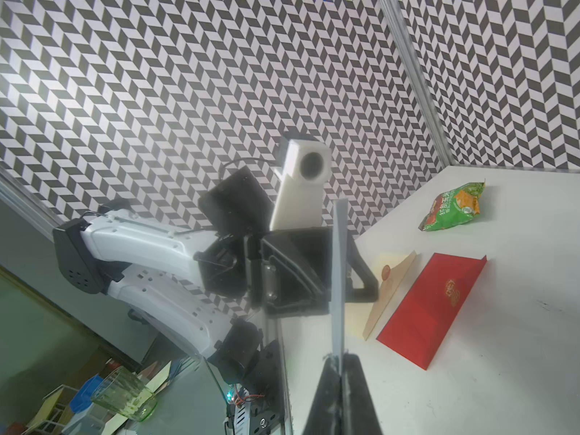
- Could you tell me how far apart the spot at (484, 288) and the spot at (45, 106) really are, in metres?
- 0.905 m
- what is distance of the spot at (293, 398) to the camera
In metres, please.
- 0.427 m
- The spot at (144, 74) — depth, in metres?
- 0.600 m
- Between the spot at (299, 179) and the spot at (45, 106), which is nearer the lens?
- the spot at (299, 179)
- How far away does the spot at (195, 24) sit from the point where this was shot, in metres?
- 0.590 m
